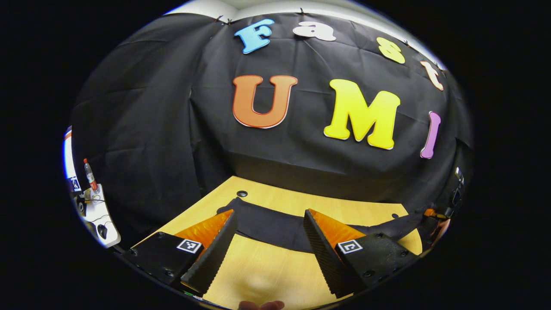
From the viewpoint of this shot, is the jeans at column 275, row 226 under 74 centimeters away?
Yes.
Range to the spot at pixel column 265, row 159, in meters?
0.647
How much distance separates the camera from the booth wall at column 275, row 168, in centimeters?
66.1
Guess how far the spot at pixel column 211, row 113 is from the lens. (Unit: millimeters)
631
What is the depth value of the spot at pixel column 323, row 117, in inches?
20.6
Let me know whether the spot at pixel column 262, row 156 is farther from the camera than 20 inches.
Yes.
